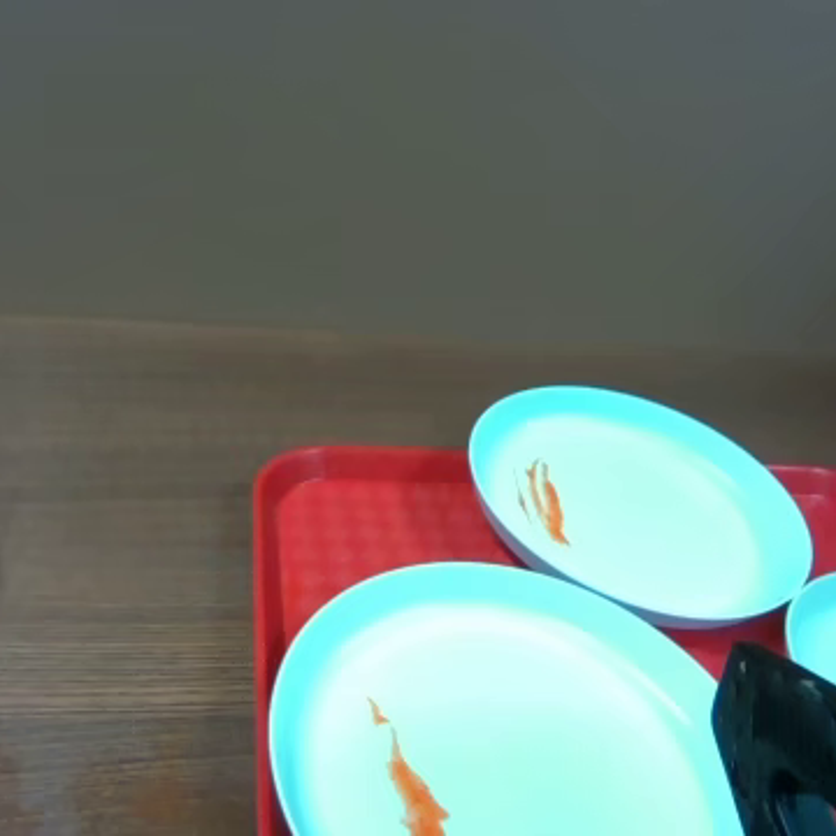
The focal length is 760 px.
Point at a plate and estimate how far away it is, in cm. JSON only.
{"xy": [637, 509], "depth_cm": 43.2}
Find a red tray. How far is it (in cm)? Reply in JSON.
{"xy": [365, 509], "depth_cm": 41.0}
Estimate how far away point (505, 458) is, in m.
0.44
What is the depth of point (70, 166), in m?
0.54
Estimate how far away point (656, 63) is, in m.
0.56
